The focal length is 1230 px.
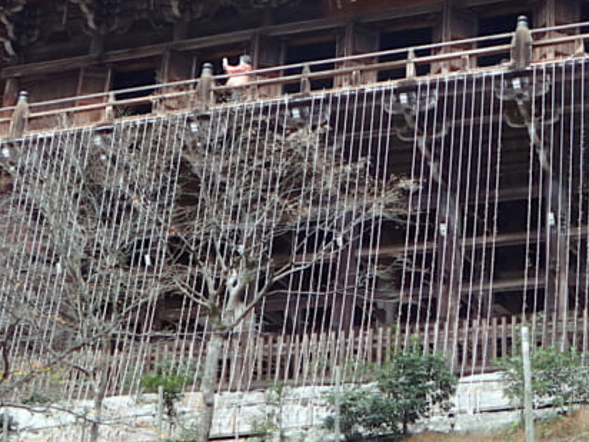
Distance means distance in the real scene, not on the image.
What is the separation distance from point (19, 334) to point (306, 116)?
4.80 metres

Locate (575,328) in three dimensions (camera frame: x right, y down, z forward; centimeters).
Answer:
(344, 132, 1479)

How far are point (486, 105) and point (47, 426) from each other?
23.4 feet

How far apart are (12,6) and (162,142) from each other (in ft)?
18.4

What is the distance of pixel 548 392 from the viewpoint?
45.1ft

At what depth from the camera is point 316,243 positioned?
17.7 metres

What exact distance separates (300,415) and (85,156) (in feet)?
17.8

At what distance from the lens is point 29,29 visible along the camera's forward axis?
73.7 feet

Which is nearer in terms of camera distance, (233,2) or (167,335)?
(167,335)

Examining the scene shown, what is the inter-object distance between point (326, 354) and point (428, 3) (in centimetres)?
627

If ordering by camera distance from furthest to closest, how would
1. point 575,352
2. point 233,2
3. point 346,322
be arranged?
point 233,2 > point 346,322 > point 575,352

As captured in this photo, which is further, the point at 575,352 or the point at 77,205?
the point at 77,205

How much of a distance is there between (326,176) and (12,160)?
516cm

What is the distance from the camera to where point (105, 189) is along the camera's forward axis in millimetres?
17761

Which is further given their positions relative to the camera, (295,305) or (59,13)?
(59,13)

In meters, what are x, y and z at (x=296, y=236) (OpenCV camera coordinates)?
(0.04, 0.22, 17.08)

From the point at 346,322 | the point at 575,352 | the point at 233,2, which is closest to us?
the point at 575,352

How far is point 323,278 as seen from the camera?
59.7 ft

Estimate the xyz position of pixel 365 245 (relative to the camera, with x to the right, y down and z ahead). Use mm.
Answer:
(1042, 358, 18062)

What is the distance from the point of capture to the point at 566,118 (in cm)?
1649

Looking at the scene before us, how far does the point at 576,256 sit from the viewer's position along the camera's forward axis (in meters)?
16.5

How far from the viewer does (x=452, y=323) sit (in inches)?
625

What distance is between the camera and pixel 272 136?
17.2 m
